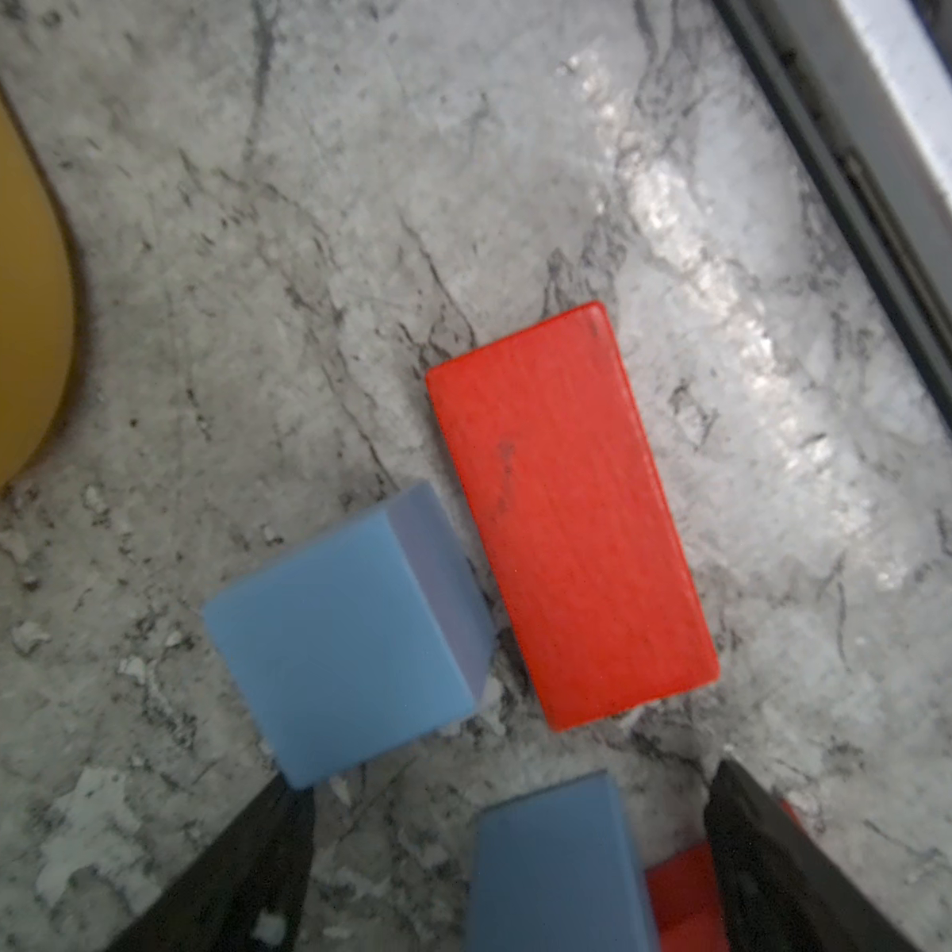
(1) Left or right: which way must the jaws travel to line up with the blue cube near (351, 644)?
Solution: left
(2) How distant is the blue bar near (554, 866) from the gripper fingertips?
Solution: 0.014 m
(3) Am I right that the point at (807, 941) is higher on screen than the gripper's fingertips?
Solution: no
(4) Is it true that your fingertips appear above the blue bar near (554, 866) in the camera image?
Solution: yes
